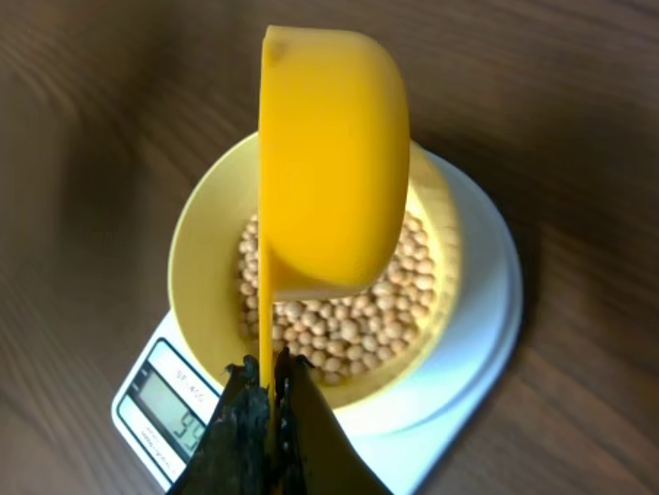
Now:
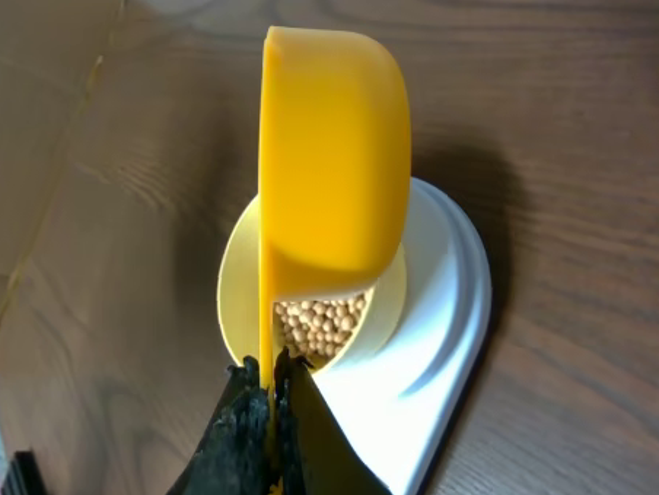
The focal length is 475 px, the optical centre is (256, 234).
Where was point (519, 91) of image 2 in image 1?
[580, 95]
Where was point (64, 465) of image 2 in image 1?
out of view
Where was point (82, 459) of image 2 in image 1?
out of view
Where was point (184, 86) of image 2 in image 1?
out of view
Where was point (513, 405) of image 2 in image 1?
[513, 454]
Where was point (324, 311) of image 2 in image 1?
[318, 308]
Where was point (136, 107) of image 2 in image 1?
out of view
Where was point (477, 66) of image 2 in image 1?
[533, 50]
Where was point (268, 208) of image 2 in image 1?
moved
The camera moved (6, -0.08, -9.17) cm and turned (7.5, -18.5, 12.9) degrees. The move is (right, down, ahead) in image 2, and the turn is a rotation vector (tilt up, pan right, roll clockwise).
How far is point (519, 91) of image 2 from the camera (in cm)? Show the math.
Match in image 1: (580, 95)
Lens distortion: small
Without the rotation = (580, 95) rotated by (-7.5, 18.5, -12.9) degrees = (802, 19)
Disparity in x = 802 - 519 = 283 px
Pixels from centre = 802 - 256 = 546 px
Depth = (focal length * move right - pixels from centre * move ahead) / disparity = (475 * 6 - 546 * (-9.17)) / 283 = (2850 - (-5006.82)) / 283 = 7856.82 / 283 = 27.8 cm
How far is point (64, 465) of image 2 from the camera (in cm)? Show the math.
Match in image 1: out of view, so can't triangulate
Depth ≈ 56.6 cm
